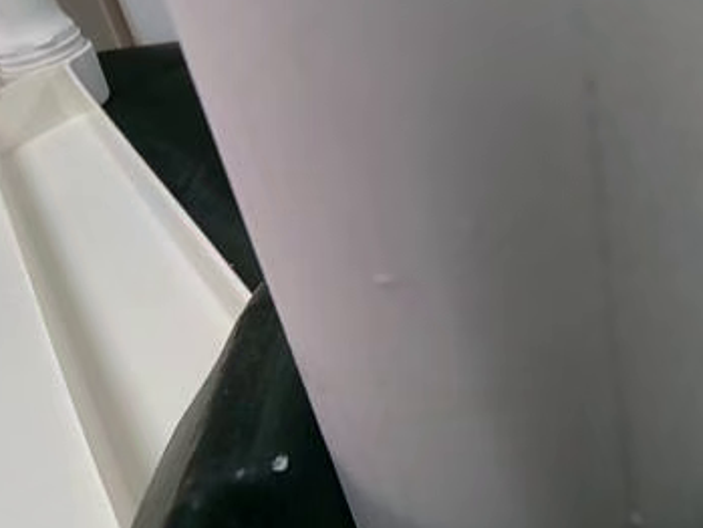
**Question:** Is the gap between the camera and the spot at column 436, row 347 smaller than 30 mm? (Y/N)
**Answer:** N

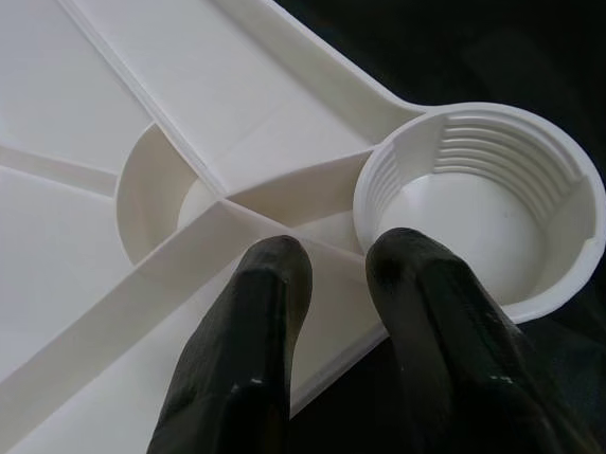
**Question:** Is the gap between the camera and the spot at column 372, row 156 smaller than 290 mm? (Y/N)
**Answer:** Y

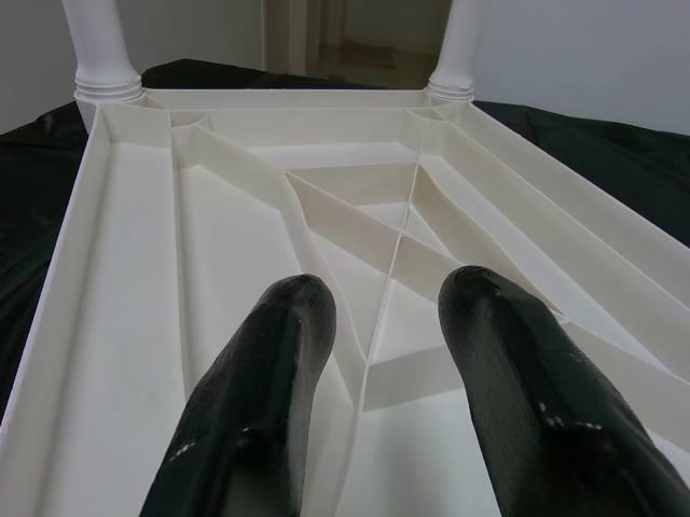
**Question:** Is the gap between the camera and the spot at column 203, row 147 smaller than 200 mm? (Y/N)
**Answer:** N

